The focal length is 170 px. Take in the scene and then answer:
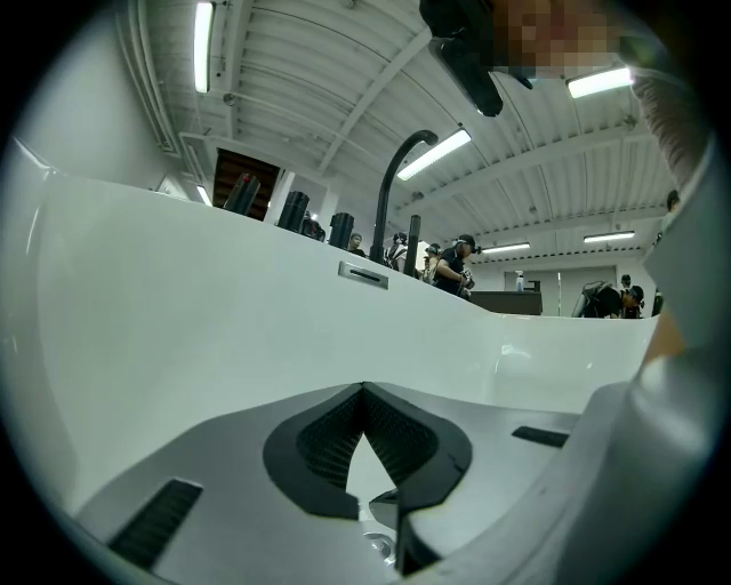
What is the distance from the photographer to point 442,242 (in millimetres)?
4288

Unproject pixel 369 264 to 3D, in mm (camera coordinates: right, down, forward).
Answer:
(6, -51, 323)

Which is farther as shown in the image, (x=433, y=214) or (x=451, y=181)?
(x=433, y=214)

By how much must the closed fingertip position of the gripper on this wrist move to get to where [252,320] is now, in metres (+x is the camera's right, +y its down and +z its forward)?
(-0.164, -0.013, 0.101)

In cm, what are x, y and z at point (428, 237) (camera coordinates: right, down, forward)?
(159.7, -138.6, 414.7)

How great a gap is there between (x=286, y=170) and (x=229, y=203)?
131.63 inches

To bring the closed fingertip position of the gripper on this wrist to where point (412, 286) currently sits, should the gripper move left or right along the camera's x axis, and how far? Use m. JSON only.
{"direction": "right", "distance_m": 0.097}

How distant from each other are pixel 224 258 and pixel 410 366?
39.6cm

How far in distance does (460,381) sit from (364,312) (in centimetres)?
41.9

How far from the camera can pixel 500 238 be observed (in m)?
3.296

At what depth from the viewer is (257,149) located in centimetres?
201.0

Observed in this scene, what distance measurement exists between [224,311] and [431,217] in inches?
163.19

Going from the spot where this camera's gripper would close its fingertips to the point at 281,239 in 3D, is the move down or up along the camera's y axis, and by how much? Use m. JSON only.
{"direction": "up", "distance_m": 0.133}

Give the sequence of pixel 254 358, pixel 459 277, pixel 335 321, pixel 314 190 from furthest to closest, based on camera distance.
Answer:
pixel 314 190
pixel 459 277
pixel 335 321
pixel 254 358

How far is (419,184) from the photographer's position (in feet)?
8.899

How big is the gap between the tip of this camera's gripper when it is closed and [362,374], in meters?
0.209

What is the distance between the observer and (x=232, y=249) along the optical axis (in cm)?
20.2

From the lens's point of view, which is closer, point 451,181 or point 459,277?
point 459,277

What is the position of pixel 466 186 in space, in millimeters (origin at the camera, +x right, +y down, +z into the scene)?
(1591, -1662, 2263)

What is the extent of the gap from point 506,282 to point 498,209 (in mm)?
2290

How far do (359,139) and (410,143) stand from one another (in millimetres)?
2590

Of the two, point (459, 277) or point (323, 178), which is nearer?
point (459, 277)

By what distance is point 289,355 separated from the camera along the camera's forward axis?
233 mm

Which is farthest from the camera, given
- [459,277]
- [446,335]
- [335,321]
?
[459,277]

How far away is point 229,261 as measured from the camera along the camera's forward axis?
0.199 m

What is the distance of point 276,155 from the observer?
218.5 centimetres

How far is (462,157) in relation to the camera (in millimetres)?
1914
